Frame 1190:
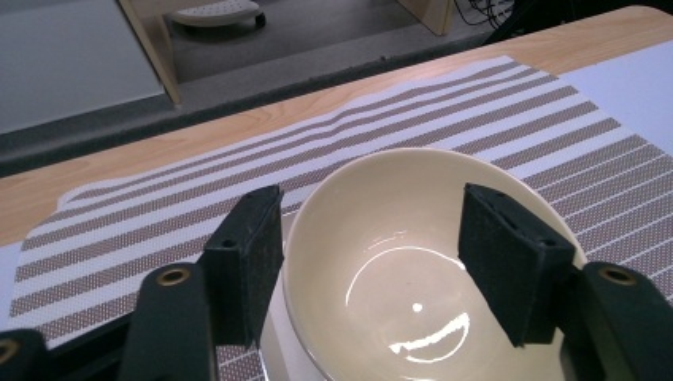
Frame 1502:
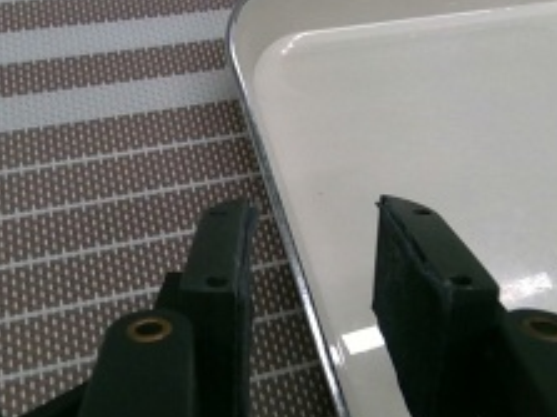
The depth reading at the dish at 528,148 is 6 inches.
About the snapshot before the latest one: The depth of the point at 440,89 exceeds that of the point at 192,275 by 10 inches.
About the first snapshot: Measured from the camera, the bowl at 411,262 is 8 inches away.
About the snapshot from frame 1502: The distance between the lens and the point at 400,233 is 3 inches.
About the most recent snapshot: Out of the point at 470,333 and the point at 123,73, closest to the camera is the point at 470,333.
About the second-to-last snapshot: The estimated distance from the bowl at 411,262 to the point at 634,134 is 8 inches.
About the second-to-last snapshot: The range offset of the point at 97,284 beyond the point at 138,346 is 6 inches.
